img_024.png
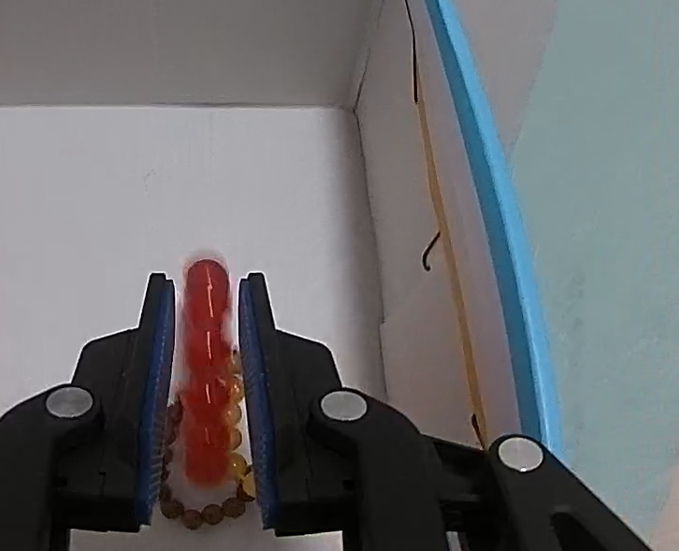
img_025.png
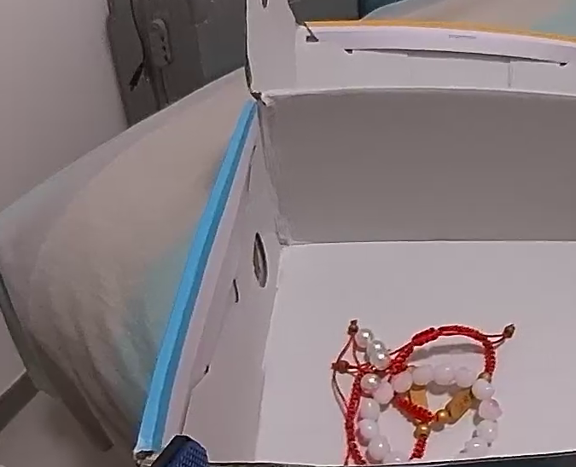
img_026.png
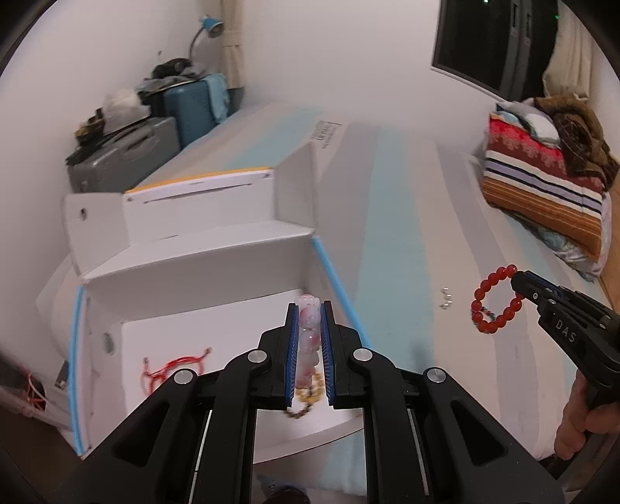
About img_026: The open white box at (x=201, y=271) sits 28.8 centimetres from the camera.
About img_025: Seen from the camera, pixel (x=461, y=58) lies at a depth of 51.3 centimetres.
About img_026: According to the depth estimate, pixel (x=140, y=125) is 64.7 centimetres from the camera.
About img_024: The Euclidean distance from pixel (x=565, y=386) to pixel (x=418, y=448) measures 19.8 centimetres.
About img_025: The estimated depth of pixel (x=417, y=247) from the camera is 37.1 centimetres.
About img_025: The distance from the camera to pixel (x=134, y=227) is 42.9 centimetres.
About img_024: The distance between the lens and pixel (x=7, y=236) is 22.6 centimetres.
